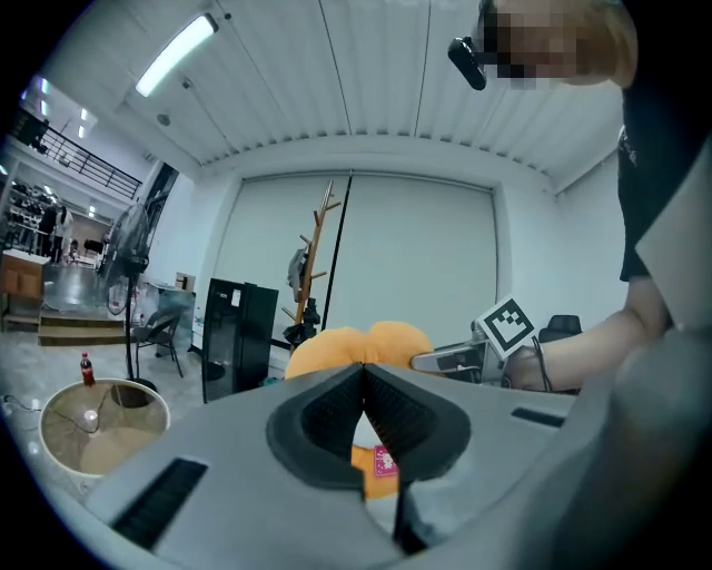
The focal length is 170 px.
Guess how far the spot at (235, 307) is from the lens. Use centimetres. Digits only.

93.7

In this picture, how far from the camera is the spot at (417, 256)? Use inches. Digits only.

63.2

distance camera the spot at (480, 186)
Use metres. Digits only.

1.602

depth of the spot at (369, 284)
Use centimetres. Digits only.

162.6

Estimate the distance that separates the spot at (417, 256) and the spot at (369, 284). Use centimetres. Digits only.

55.0

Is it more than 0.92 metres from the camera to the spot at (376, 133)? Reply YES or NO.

YES

